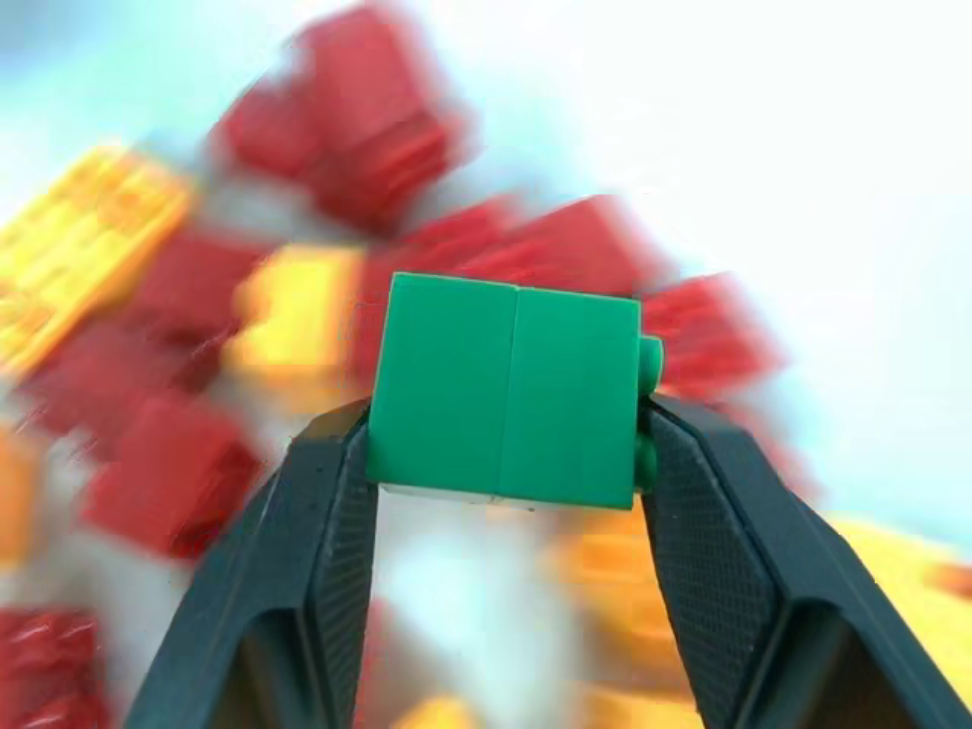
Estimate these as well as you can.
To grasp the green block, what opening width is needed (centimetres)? 3.8 cm.
